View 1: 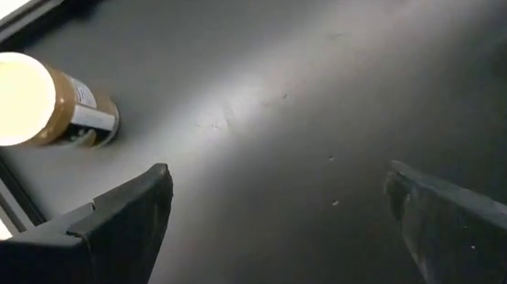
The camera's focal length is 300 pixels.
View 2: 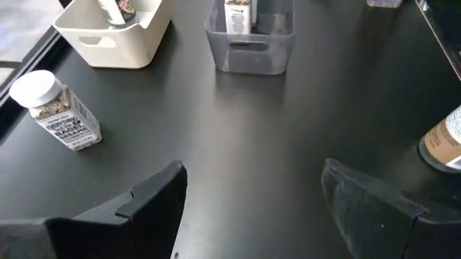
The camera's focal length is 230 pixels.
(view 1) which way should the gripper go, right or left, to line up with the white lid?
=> left
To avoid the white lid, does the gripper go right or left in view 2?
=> right
